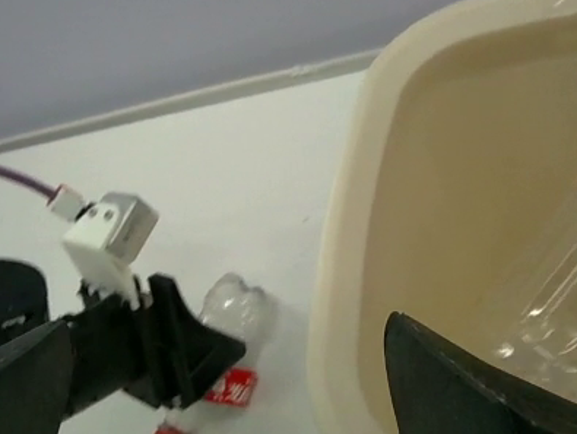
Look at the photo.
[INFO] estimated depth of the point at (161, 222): 0.654 m
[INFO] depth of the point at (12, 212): 0.789 m
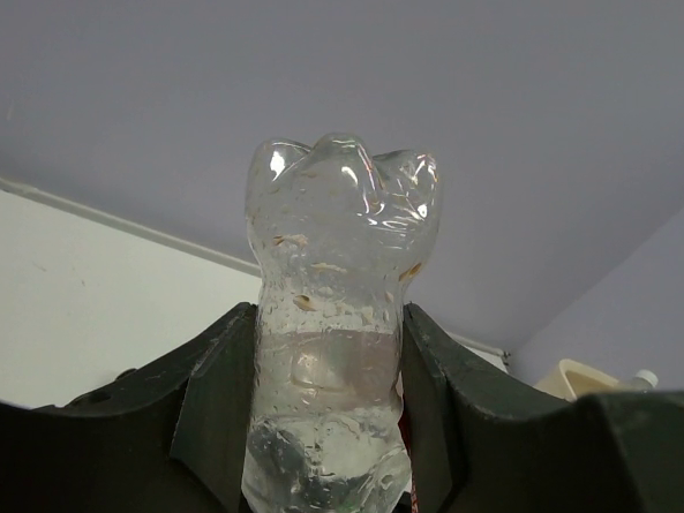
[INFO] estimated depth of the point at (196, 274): 0.774 m
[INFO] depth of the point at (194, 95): 0.677 m
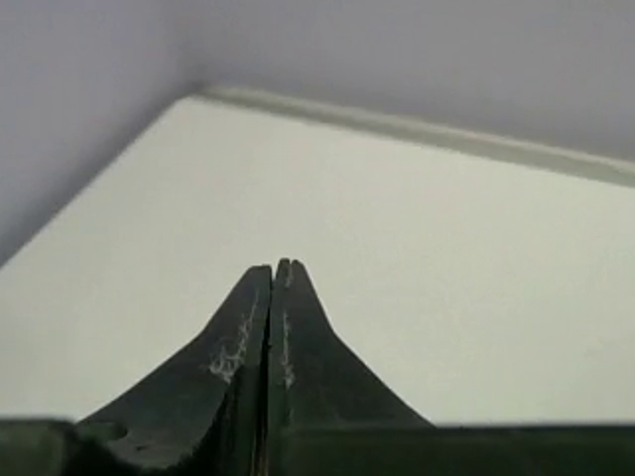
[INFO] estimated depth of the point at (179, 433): 0.074 m
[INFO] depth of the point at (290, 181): 0.881 m
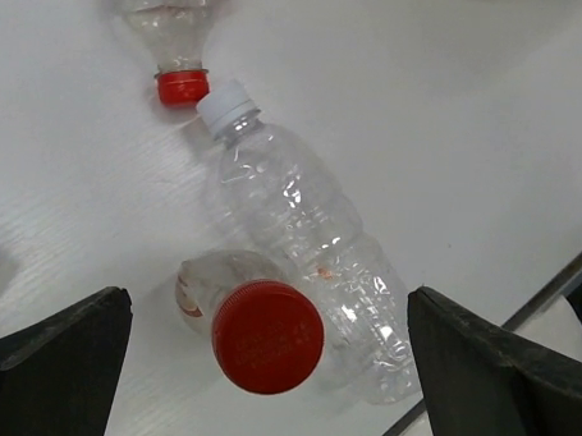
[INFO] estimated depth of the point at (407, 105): 0.375 m
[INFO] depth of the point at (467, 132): 0.392 m
